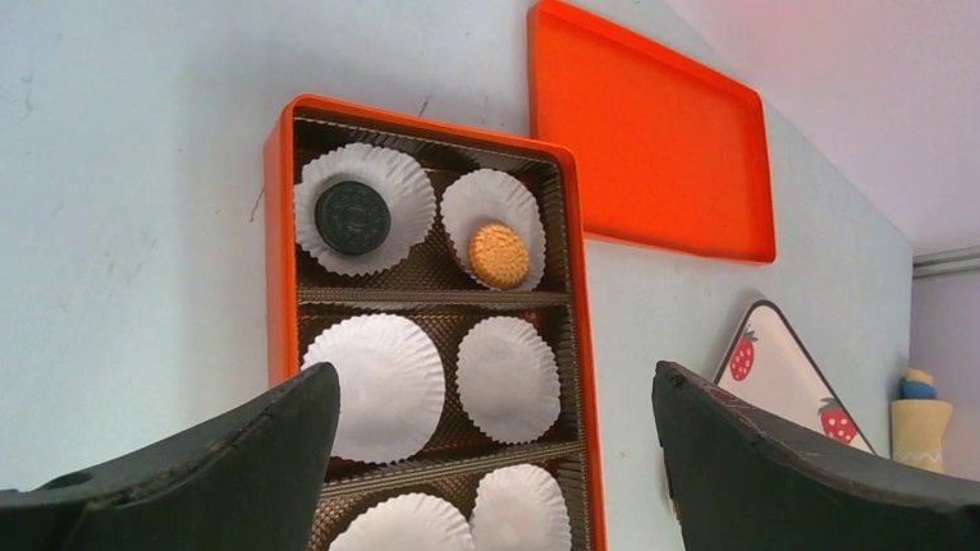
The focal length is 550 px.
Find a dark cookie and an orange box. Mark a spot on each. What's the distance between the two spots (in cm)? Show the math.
Dark cookie: pixel (352, 210), depth ≈ 34.1 cm
Orange box: pixel (340, 115), depth ≈ 31.0 cm
Gap across the image ≈ 4.8 cm
Depth gap = 34.1 - 31.0 = 3.1 cm
Straight-line distance = √(gap across the image² + depth gap²) = √(4.8² + 3.1²) = 5.7 cm
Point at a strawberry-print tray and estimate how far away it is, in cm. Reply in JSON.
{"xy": [770, 376], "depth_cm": 58.5}
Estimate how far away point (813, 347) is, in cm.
64.3
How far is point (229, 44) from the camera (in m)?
0.327
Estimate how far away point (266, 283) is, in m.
0.319
